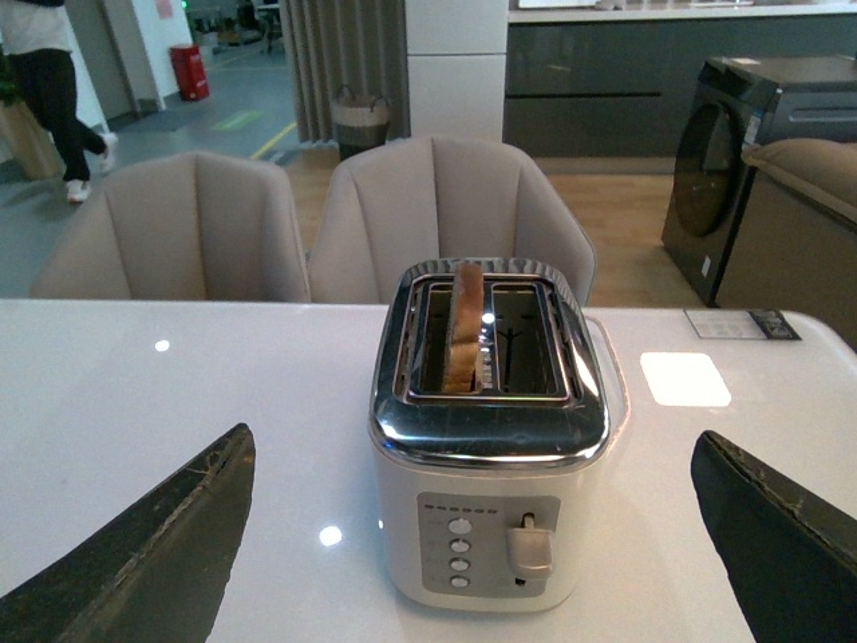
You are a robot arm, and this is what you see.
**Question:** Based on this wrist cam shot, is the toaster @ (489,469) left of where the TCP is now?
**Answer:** No

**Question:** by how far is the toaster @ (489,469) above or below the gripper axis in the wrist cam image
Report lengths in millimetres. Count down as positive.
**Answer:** +148

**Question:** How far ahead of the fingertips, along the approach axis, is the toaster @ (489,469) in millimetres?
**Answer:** 143

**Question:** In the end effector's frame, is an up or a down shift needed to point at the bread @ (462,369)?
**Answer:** down

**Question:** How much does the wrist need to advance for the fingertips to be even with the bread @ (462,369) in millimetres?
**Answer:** 221

